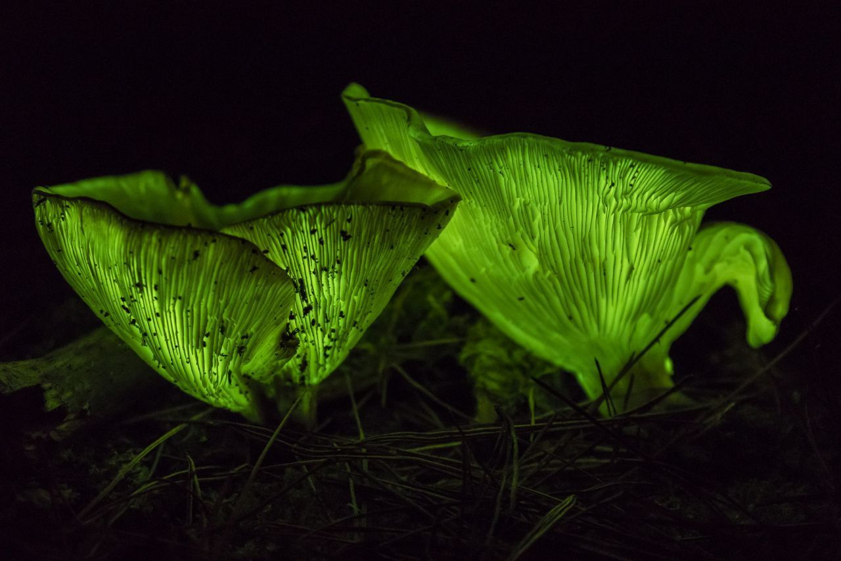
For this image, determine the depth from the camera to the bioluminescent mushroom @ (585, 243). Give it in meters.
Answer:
Somewhere near 0.279 meters.
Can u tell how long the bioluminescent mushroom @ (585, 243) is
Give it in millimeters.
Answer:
close to 172 millimeters
